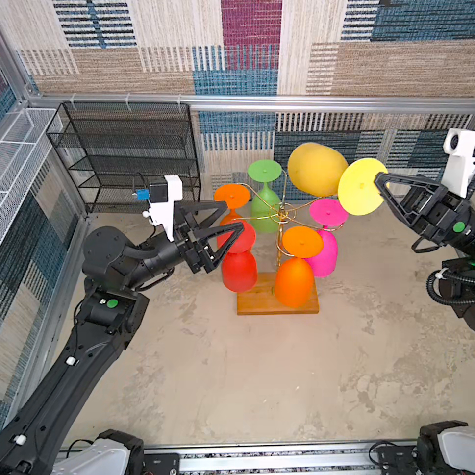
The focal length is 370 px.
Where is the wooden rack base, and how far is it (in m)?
(256, 301), 0.994 m
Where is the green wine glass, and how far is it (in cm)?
(264, 217), 77.1 cm
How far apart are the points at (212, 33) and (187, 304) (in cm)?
66.7
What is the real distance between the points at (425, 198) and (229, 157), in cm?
74.3
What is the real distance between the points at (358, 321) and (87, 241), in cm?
72.1
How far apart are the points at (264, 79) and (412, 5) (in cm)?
36.0
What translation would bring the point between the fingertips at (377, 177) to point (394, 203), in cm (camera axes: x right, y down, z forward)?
2.4, 3.5, 0.4
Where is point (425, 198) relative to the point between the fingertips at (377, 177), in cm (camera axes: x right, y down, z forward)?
6.4, 2.8, 0.1
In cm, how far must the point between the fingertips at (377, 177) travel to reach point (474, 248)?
17.1
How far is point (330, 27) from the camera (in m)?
0.85
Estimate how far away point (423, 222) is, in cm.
48.0
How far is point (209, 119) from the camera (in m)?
1.04
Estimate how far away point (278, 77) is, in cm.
94.3
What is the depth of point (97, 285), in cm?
55.8
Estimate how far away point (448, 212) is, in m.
0.46
